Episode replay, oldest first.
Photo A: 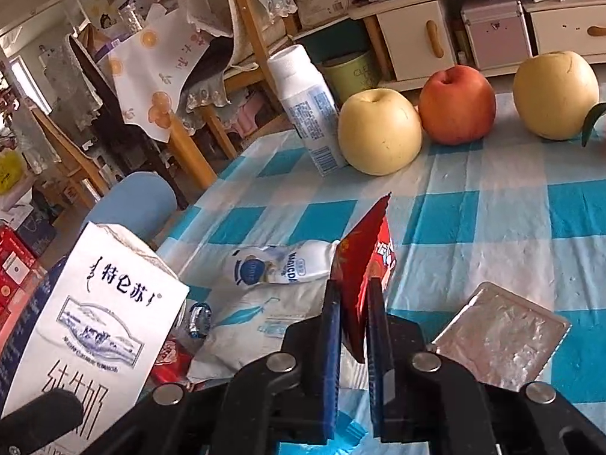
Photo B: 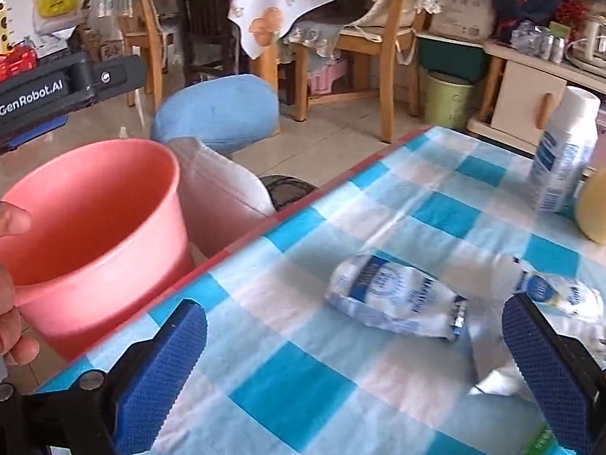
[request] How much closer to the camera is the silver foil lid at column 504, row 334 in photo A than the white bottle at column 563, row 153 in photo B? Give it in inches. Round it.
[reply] 6 inches
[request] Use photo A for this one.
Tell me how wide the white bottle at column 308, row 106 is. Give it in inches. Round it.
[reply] 2 inches
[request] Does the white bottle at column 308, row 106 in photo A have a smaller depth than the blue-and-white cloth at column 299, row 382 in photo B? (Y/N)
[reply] N
